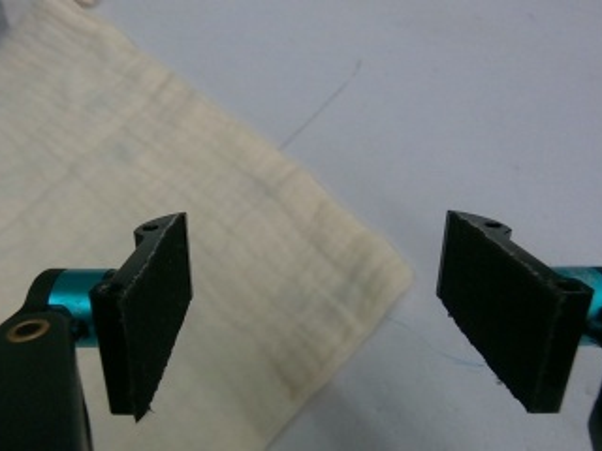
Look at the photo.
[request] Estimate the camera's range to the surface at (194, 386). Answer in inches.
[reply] The surface at (194, 386) sits 5.6 in from the camera.
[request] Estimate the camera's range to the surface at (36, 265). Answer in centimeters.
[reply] The range from the camera to the surface at (36, 265) is 17.4 cm.
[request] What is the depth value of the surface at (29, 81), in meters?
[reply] The camera sees the surface at (29, 81) at a depth of 0.235 m.
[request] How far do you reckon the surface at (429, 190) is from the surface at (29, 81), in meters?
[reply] Between the surface at (429, 190) and the surface at (29, 81), the distance is 0.238 m.
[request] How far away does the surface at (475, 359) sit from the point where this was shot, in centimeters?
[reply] From the lens, the surface at (475, 359) is about 13.8 cm away.
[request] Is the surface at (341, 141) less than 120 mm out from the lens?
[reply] no
